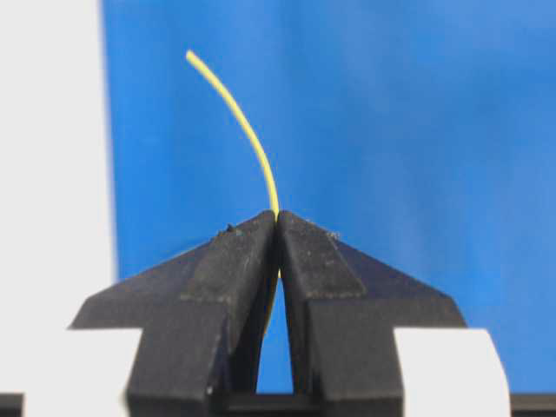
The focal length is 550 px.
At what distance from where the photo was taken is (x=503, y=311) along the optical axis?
0.918 feet

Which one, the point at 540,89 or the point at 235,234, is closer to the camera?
the point at 235,234

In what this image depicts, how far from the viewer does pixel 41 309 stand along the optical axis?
9.20 inches

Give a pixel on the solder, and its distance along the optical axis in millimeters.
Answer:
(251, 138), 258 millimeters

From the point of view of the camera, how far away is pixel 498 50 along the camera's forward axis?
283mm

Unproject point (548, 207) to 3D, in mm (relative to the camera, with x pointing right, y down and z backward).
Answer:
(146, 1, -287)

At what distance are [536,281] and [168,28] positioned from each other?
0.731 ft

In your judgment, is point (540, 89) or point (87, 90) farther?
point (540, 89)

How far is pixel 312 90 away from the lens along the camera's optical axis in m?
0.265

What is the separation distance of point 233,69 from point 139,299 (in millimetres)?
198

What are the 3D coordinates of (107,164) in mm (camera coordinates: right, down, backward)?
(-71, -18, -244)

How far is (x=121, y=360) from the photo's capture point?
0.218ft

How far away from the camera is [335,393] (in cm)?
6.3

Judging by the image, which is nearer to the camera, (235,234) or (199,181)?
(235,234)

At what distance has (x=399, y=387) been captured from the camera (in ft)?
0.208

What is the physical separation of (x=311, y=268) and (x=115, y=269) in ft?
0.534

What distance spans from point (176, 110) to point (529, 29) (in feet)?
0.613

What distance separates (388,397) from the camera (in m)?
0.062
